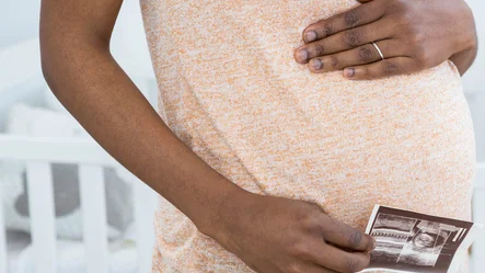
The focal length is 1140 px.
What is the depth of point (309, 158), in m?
1.059
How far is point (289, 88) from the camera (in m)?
1.050
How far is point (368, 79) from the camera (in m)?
1.079
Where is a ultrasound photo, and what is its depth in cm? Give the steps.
Pixel: (417, 242)
Endpoints: (366, 232), (468, 247)
Span in pixels = √((468 − 366)² + (247 − 232)²) = 103 px
Actual span ≈ 9.8 cm
Distance from the camera = focal length × actual span / span in pixels = 1140 × 9.8 / 103 = 108.5 cm
